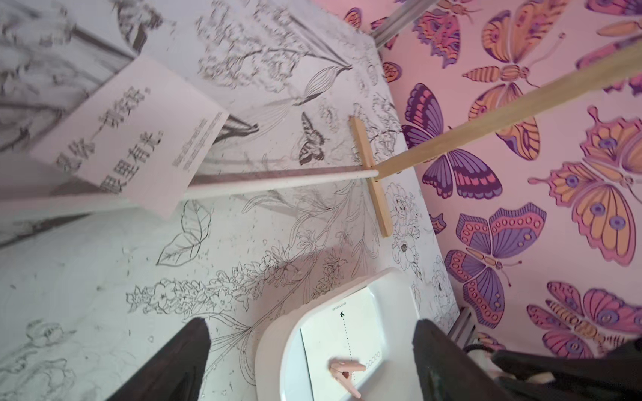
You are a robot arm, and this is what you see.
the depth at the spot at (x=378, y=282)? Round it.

Roughly 0.40 m.

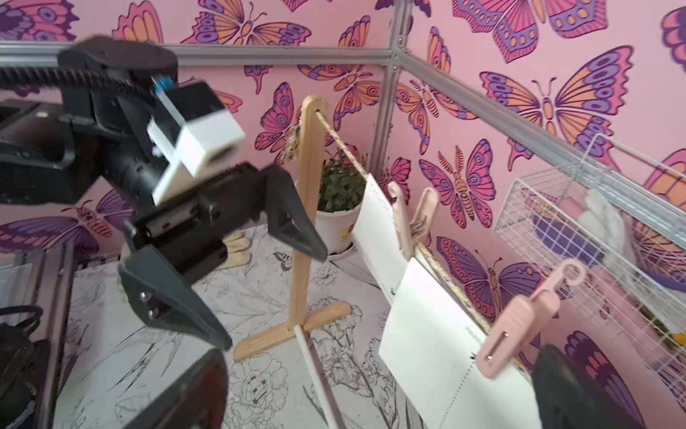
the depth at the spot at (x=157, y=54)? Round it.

Roughly 0.27 m.

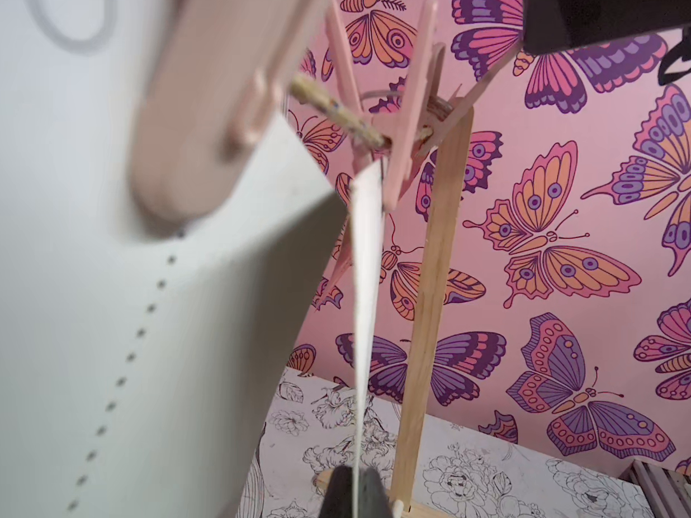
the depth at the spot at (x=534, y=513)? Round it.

Roughly 0.49 m.

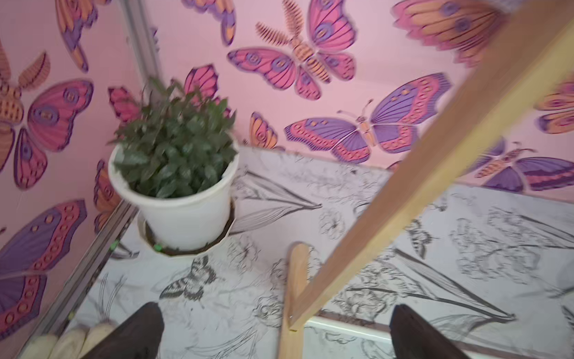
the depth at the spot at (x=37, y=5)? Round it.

Roughly 0.27 m.

